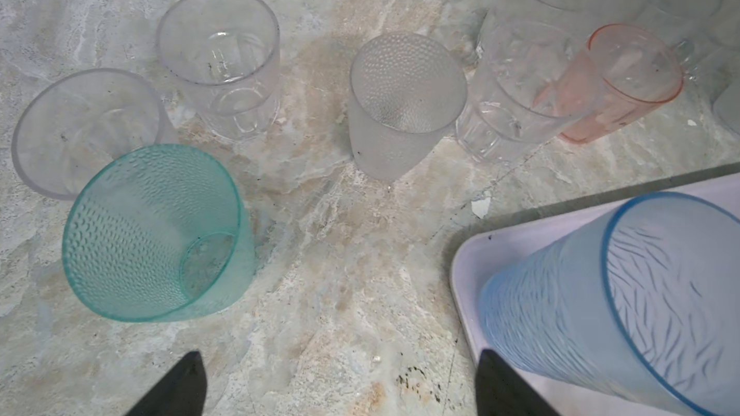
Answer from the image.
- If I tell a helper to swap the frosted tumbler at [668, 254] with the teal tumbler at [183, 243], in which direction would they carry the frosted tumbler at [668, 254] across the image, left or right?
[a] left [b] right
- a
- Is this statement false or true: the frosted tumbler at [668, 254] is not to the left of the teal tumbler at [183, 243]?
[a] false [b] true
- b
